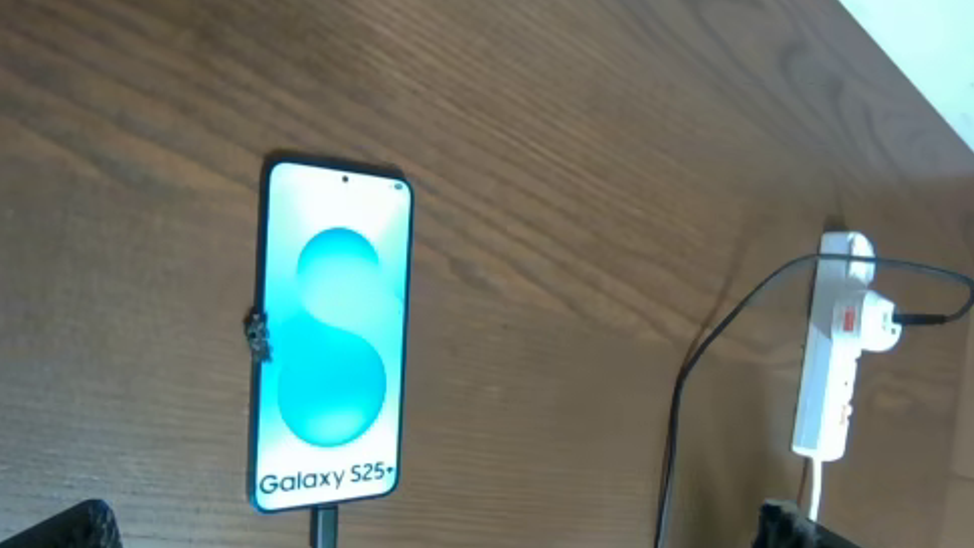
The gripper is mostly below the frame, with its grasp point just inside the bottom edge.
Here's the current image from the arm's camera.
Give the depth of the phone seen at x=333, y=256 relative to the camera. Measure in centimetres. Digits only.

30.0

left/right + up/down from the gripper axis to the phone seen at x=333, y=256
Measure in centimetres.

left 5.2; down 3.6

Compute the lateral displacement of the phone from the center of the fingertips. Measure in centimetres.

left 5.2

